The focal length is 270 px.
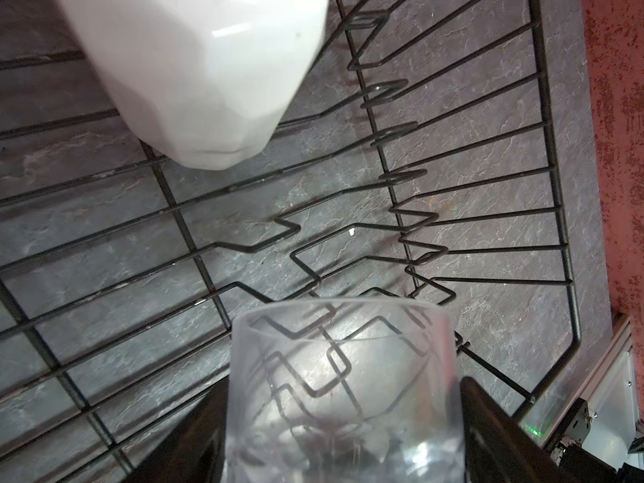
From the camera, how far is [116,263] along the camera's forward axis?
169 millimetres

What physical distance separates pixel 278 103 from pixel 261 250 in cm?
11.3

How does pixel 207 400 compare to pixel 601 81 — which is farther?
pixel 601 81

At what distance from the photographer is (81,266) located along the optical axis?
163 millimetres

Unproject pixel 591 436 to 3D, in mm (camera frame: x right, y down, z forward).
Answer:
(500, 339, 465)

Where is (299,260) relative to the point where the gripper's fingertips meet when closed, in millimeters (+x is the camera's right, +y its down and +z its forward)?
(-23, -37, 119)

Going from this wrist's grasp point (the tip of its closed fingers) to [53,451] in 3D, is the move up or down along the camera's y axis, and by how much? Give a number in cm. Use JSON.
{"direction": "down", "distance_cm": 6.0}

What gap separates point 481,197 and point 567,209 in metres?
0.201

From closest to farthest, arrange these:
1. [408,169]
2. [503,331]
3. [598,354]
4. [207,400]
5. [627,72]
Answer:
[207,400], [408,169], [503,331], [627,72], [598,354]

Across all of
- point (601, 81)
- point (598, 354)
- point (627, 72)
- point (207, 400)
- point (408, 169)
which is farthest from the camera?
point (598, 354)

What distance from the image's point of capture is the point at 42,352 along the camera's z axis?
0.526 ft

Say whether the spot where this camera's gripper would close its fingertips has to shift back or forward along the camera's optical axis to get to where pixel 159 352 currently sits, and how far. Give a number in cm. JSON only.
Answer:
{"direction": "forward", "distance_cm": 8.8}

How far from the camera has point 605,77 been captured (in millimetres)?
399

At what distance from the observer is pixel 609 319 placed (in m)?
0.469

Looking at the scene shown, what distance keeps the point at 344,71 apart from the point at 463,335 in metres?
0.285

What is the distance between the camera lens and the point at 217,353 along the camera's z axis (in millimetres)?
196

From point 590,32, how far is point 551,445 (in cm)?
61.4

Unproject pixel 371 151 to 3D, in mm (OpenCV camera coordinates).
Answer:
(44, -73, 231)

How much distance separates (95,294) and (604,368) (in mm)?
759

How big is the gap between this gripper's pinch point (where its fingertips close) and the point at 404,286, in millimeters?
182

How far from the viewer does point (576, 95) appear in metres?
0.360

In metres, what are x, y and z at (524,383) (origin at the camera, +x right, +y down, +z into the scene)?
(0.291, 0.190, 0.366)

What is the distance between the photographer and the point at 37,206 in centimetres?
15.4

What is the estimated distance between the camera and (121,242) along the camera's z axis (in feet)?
0.555

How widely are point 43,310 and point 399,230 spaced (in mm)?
246

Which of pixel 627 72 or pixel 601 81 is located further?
pixel 601 81

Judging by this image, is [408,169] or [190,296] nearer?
[190,296]
